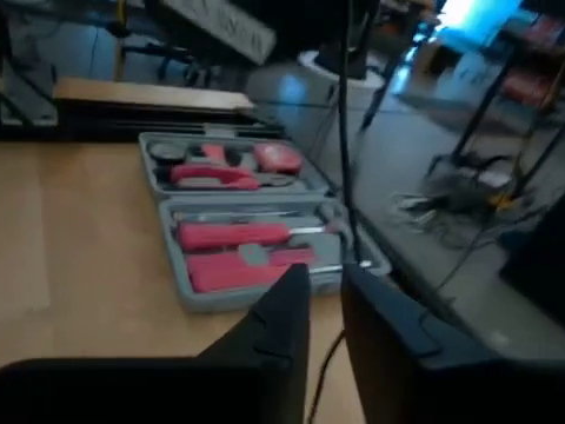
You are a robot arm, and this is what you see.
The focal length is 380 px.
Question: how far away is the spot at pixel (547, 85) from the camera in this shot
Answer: Relative to the camera, the spot at pixel (547, 85) sits at a depth of 224.4 centimeters.

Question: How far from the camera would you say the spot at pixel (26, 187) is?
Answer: Seen from the camera, the spot at pixel (26, 187) lies at a depth of 35.4 centimeters.

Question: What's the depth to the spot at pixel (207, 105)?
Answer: From the lens, the spot at pixel (207, 105) is about 59.2 centimeters away.

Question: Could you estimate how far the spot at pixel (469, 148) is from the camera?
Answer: In camera coordinates, the spot at pixel (469, 148) has a depth of 282.3 centimeters.

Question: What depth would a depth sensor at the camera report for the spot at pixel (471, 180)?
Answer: The distance from the camera to the spot at pixel (471, 180) is 240.6 centimeters.

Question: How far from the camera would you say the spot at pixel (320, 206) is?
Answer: The spot at pixel (320, 206) appears at a camera distance of 42.7 centimeters.

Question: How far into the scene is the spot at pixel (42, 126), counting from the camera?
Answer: From the lens, the spot at pixel (42, 126) is about 40.6 centimeters away.

